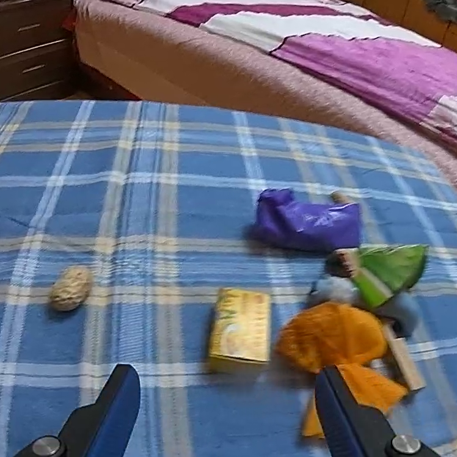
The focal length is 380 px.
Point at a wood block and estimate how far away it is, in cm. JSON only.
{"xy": [406, 363], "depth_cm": 18.8}
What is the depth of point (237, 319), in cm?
18.1
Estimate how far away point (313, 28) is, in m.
1.043
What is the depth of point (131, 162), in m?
0.275
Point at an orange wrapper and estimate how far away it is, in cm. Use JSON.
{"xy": [329, 345], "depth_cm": 17.6}
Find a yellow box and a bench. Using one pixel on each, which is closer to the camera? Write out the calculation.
Yellow box: pixel (239, 322), depth ≈ 18.0 cm
Bench: pixel (4, 190), depth ≈ 23.3 cm
Comparison: 18.0 < 23.3
Closer to the camera: yellow box
